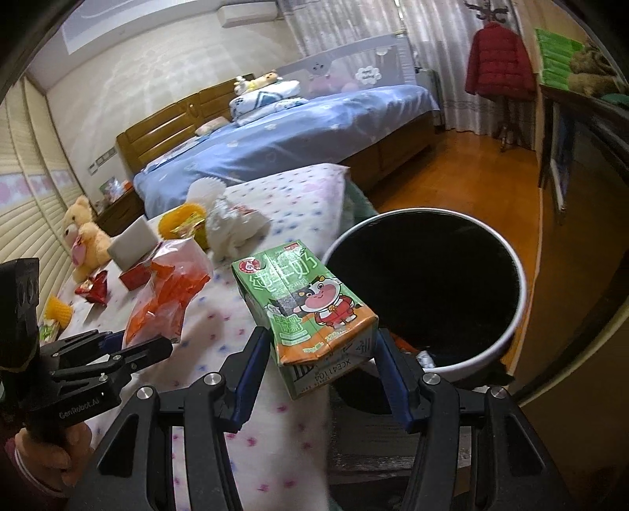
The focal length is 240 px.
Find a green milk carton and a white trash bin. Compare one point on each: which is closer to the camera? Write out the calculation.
Green milk carton: pixel (307, 302), depth ~ 10.7 cm
White trash bin: pixel (511, 330), depth ~ 13.4 cm
Depths: 10.7 < 13.4
Closer to the camera: green milk carton
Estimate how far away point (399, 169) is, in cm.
137.5
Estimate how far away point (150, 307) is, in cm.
12.9
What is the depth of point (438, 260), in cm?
28.2
